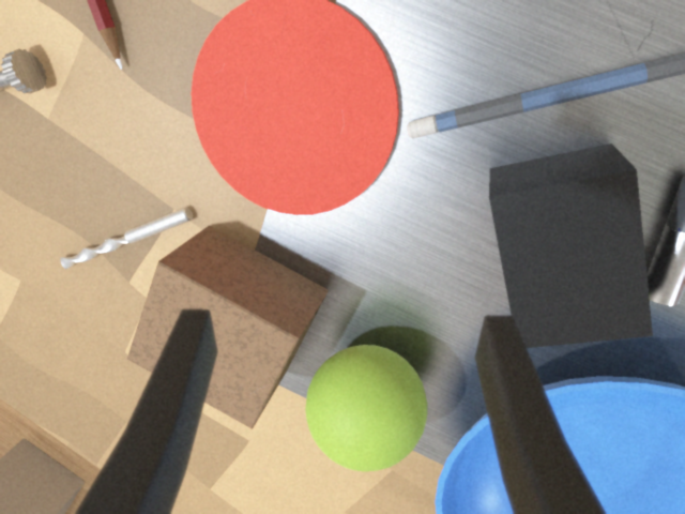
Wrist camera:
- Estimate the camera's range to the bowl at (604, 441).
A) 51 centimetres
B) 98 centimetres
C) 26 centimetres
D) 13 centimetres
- C
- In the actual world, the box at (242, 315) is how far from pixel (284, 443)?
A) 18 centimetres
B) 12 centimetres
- B
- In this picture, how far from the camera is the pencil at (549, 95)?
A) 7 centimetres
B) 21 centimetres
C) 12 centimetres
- B
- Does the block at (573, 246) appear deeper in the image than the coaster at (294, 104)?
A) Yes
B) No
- B
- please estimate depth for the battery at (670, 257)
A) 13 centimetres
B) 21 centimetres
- B
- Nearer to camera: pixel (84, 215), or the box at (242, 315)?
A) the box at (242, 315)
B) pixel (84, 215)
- A
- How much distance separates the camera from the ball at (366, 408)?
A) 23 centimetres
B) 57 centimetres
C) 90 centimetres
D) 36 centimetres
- A
